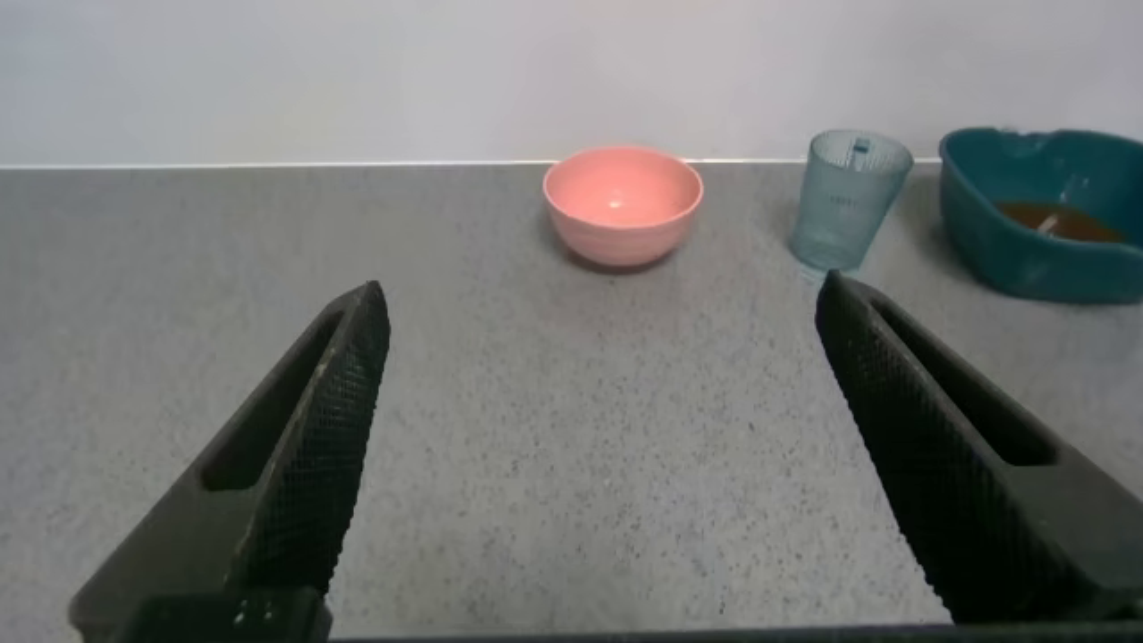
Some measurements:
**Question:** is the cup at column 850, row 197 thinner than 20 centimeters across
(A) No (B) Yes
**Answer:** B

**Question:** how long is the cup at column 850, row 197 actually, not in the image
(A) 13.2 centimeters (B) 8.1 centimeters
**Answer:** A

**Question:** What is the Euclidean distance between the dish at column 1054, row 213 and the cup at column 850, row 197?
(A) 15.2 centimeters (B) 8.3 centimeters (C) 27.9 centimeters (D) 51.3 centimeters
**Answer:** C

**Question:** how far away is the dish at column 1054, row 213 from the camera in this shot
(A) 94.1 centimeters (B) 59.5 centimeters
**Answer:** B

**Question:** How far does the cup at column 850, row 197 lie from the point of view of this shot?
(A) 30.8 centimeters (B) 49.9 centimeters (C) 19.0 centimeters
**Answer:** B

